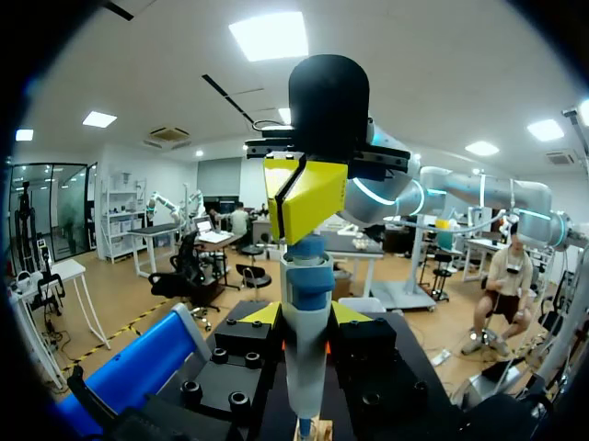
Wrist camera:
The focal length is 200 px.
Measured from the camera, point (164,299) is 1.86 metres away.
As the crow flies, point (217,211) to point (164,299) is 4.03 metres.
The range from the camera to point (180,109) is 2.11 metres.
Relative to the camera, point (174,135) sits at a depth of 3.04 metres.
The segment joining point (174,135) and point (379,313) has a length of 4.44 metres.
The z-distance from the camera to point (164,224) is 2.94 metres.
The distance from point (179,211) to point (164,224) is 1.05 metres.
